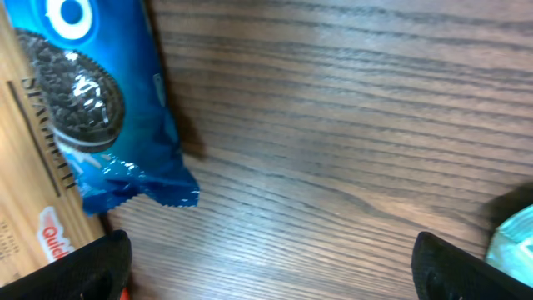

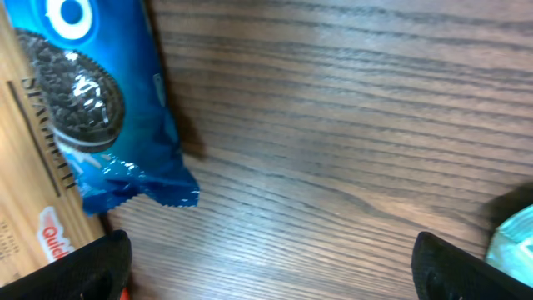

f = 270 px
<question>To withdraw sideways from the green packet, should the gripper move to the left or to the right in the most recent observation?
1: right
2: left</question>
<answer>2</answer>
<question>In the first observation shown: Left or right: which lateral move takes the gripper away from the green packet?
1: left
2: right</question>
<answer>1</answer>
